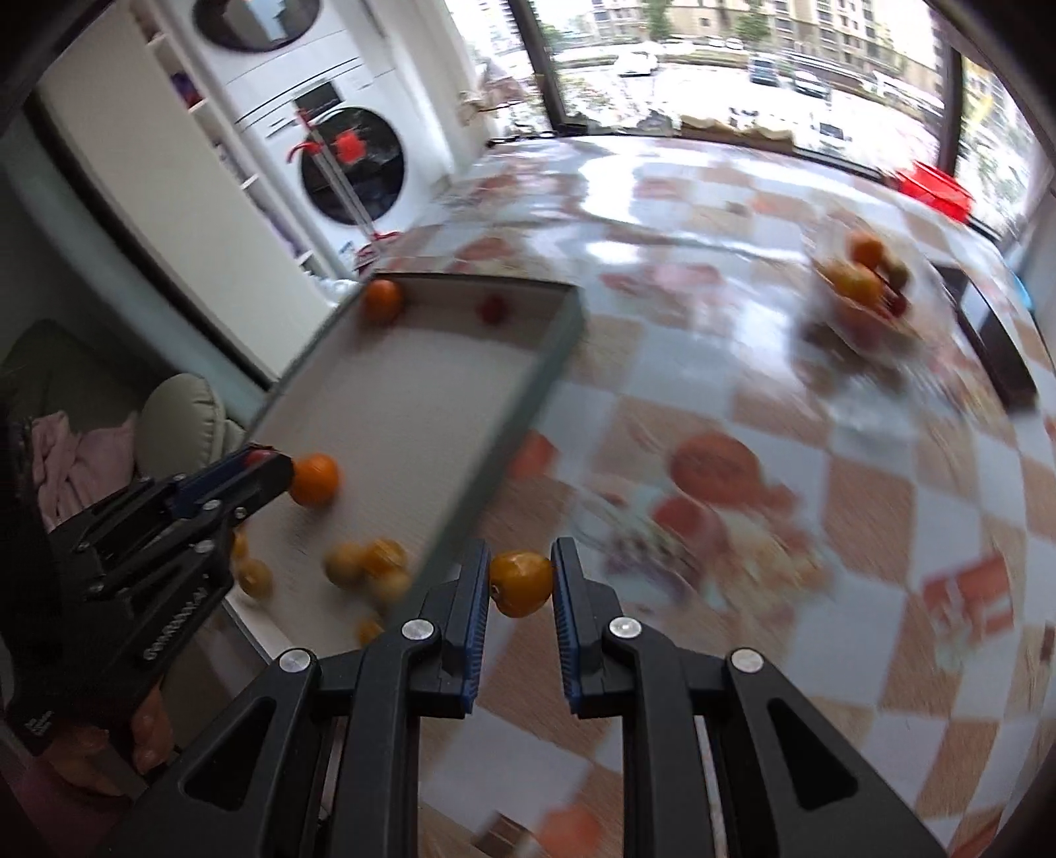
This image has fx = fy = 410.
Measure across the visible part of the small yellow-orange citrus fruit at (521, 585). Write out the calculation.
Real size ≈ 2.0 cm
Edges: (521, 550), (521, 618)
Size in the image = 618 - 550 = 68 px
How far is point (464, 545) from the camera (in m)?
0.211
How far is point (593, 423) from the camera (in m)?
0.230
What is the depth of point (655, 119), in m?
1.177
